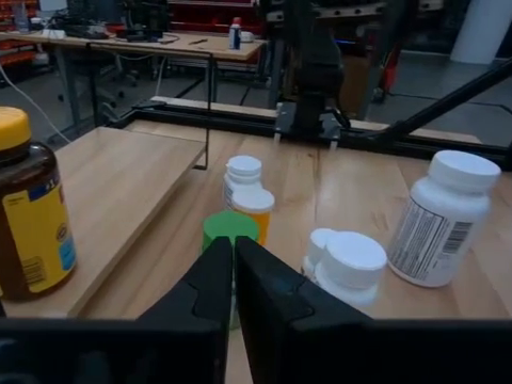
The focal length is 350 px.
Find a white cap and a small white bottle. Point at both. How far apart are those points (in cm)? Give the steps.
White cap: pixel (461, 170), depth ≈ 29.8 cm
Small white bottle: pixel (449, 204), depth ≈ 30.9 cm
Offset in the image plane ≈ 3.0 cm
Depth offset = 30.9 - 29.8 = 1.1 cm
Distance = sqrt(offset in the image plane^2 + depth offset^2) = sqrt(3.0^2 + 1.1^2) = 3.2 cm
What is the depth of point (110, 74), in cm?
355.7
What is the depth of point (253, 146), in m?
0.661
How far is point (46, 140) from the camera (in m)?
2.533
